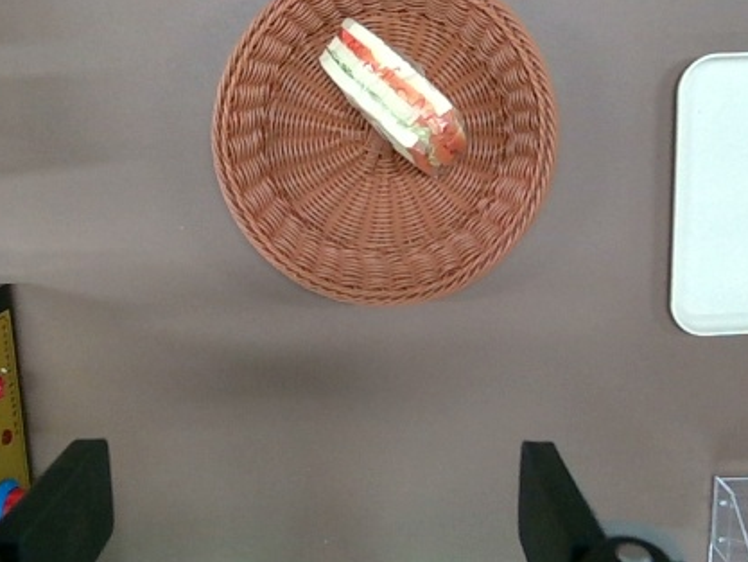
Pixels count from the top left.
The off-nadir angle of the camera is 15 degrees.
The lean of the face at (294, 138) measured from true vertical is 89 degrees.
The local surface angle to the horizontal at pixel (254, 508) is 0 degrees.
